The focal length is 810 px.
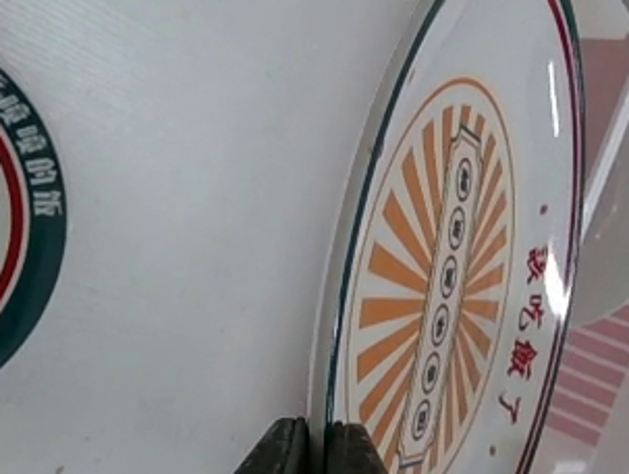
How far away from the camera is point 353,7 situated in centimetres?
51.8

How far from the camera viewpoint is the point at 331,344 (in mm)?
146

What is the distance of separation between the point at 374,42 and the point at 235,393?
0.800 ft

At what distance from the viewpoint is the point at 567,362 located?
2.504ft

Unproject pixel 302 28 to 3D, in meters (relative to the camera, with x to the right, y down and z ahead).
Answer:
(-0.006, -0.119, 0.492)

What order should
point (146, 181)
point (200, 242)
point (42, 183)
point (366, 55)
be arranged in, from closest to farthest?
point (42, 183) < point (146, 181) < point (200, 242) < point (366, 55)

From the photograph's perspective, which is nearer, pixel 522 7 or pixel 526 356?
pixel 522 7

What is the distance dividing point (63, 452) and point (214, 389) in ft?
0.350

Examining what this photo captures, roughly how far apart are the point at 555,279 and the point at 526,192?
0.042 m

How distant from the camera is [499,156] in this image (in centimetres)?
22.6

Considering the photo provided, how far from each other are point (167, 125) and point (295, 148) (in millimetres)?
98

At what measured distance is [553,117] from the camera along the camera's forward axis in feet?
0.814

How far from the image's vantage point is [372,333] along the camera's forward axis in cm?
17.0

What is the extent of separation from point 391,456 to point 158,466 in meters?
0.340

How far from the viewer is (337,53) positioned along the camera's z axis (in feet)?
1.698

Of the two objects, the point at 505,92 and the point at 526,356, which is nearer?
the point at 505,92

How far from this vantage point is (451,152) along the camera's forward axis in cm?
19.8

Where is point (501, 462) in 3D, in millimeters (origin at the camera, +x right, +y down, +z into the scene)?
(62, 74, 259)

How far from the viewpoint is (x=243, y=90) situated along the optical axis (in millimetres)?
472

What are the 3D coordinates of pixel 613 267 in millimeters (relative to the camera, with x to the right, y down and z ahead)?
(190, 19, 510)

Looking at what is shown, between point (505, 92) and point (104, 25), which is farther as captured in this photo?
point (104, 25)

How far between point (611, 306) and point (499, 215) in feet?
1.012

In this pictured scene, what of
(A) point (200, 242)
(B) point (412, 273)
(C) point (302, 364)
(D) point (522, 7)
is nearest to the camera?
(B) point (412, 273)
